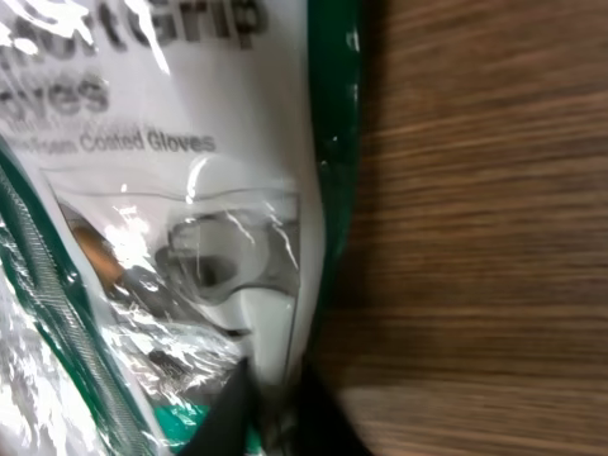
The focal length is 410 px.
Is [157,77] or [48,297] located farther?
[48,297]

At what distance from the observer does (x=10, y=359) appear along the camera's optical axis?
0.416 feet

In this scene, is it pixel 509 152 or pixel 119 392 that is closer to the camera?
pixel 509 152

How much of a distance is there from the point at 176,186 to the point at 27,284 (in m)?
0.064

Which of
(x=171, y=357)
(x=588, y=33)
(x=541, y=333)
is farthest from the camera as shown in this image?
(x=171, y=357)

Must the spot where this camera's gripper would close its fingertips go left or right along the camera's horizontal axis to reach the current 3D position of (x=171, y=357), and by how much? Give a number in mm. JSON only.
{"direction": "left", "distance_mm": 25}

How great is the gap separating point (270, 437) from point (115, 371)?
0.049 meters

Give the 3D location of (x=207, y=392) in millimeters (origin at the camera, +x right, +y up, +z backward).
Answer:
(-22, -38, -93)

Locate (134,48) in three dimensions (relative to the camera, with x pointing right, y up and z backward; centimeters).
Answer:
(-2.7, 2.8, -6.3)

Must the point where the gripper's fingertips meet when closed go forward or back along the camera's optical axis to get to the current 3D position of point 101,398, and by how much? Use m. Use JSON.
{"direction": "forward", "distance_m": 0.019}

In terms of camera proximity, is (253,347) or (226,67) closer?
(226,67)

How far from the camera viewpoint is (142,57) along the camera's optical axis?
6.3cm

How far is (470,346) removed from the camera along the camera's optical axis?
0.075 metres

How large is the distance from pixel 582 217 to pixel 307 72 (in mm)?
43

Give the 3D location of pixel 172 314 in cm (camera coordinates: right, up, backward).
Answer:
(-2.9, -1.9, -8.8)

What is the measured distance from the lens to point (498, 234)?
6.3 cm

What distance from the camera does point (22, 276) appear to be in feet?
0.343

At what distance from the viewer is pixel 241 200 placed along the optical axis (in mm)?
71

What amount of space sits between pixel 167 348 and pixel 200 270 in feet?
0.090

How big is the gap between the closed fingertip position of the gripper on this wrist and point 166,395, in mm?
29

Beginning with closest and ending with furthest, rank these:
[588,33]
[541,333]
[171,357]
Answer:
[588,33], [541,333], [171,357]

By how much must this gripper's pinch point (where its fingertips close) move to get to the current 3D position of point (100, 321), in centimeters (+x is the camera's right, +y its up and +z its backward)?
(-4.4, 1.1, -0.4)

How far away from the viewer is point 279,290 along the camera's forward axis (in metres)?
0.076

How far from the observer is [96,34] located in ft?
0.210

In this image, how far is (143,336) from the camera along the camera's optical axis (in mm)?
95
